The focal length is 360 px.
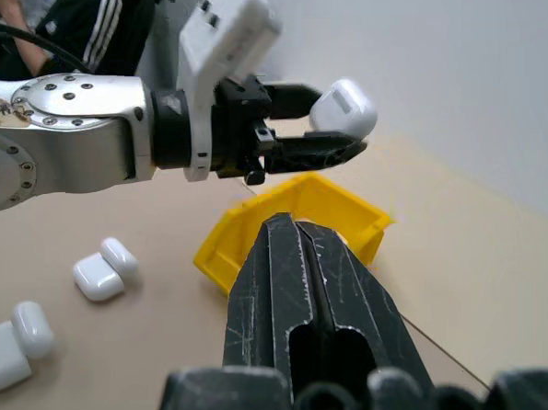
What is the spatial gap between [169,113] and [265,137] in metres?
0.058

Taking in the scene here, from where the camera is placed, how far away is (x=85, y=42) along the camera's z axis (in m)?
1.046

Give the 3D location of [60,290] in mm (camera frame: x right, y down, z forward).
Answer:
(-199, 80, 331)

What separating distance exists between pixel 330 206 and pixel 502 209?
34.7cm

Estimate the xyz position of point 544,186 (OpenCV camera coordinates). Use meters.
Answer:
(0.434, -0.030, 0.585)

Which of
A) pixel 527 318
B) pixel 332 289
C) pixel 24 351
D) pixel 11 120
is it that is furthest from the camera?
pixel 527 318

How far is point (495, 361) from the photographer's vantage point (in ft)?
1.136

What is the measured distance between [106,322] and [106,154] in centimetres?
18.1

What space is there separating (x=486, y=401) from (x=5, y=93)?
23.4cm

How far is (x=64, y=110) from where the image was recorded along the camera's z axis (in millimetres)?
187

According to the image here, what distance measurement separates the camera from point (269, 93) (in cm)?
24.9

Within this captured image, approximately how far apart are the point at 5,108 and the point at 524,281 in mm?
538

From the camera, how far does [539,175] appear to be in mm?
587

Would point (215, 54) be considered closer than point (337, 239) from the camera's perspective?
No

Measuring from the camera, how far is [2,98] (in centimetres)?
18.2

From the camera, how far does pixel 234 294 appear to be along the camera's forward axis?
0.218ft

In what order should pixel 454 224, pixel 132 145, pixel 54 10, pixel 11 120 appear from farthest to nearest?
pixel 54 10
pixel 454 224
pixel 132 145
pixel 11 120

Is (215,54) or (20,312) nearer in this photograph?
(215,54)

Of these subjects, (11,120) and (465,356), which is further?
(465,356)

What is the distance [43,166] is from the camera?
191 millimetres

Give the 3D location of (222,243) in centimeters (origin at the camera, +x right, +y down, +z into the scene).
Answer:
(-4.9, 3.6, 34.3)

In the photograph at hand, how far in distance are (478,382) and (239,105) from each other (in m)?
0.319

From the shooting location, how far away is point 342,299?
6.3 centimetres
